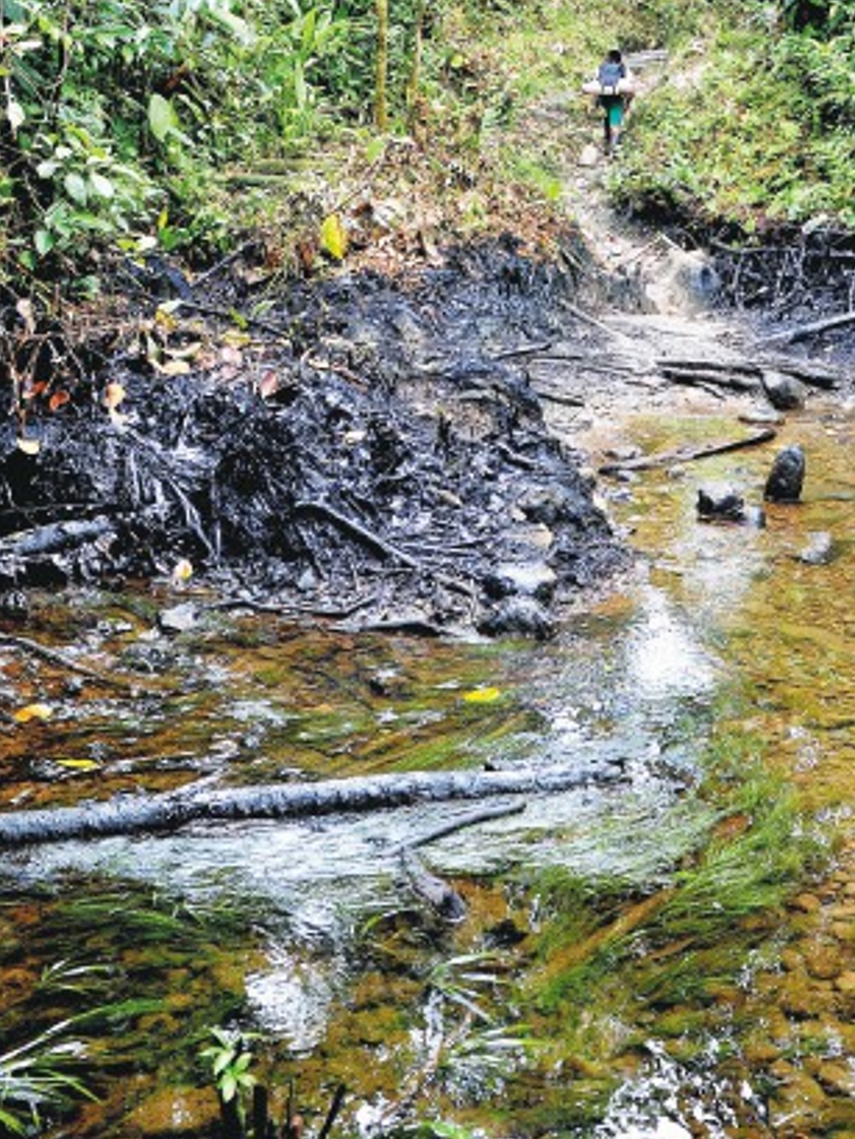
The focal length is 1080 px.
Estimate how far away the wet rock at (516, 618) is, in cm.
580.5
